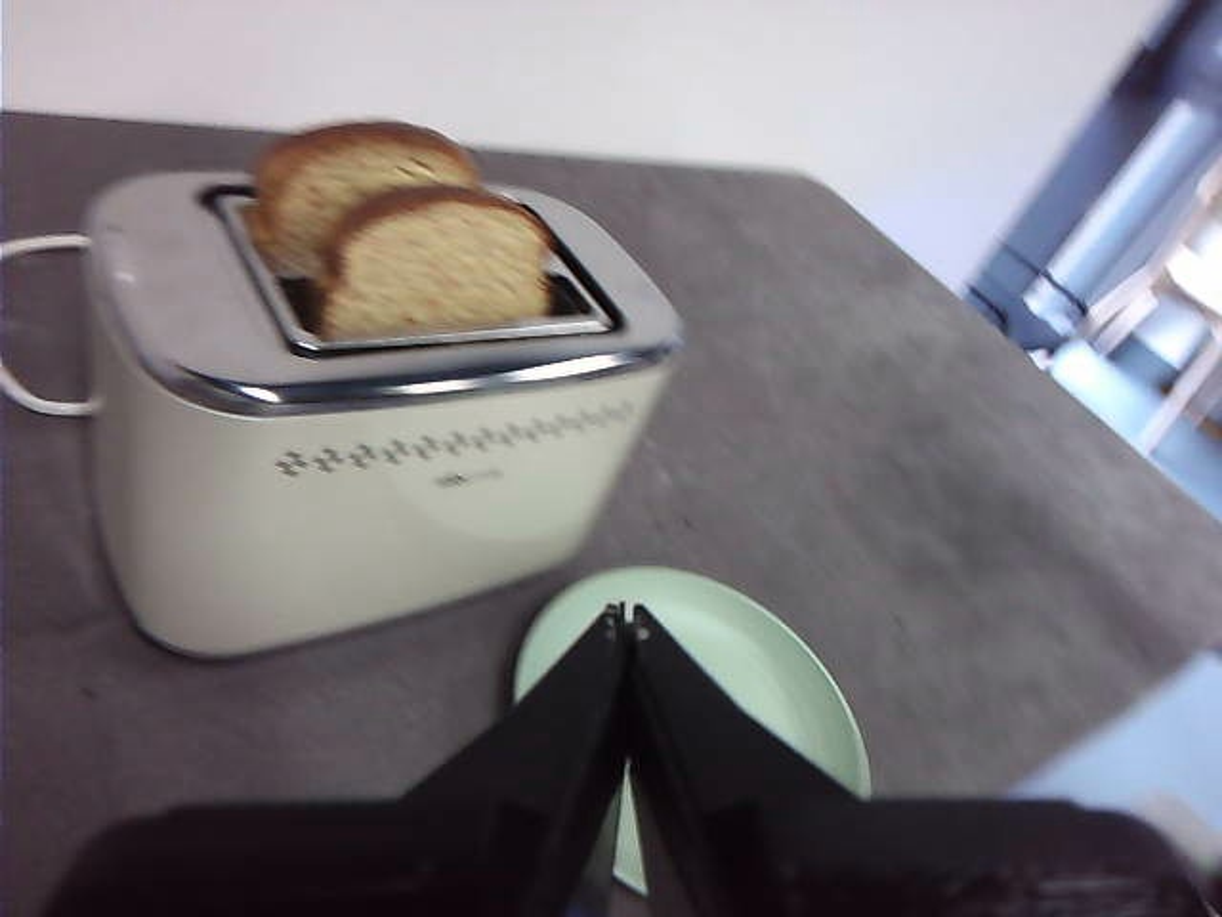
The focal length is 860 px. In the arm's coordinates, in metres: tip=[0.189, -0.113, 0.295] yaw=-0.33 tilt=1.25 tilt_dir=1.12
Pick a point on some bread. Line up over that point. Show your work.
Bread: pixel (436, 268)
Going straight down, the gripper lands: below the picture
Gap right in the picture: about -0.052 m
Gap up in the picture: about 0.244 m
Picture right, in the arm's axes = (cos(yaw), sin(yaw)) = (cos(-0.33), sin(-0.33)) = (0.946, -0.324)
Picture up, in the arm's axes = (-sin(yaw), cos(yaw)) = (0.324, 0.946)
Move = gap right * picture right + gap up * picture up = -0.052 * (0.946, -0.324) + 0.244 * (0.324, 0.946) = (0.030, 0.248) m
New position = tip + move = (0.189, -0.113) + (0.030, 0.248) = (0.219, 0.135) m
Distance to move = sqrt(0.030^2 + 0.248^2) = 0.250 m
Lined up to begin with (within 0.02 m)? 0.250 >= 0.02, so no
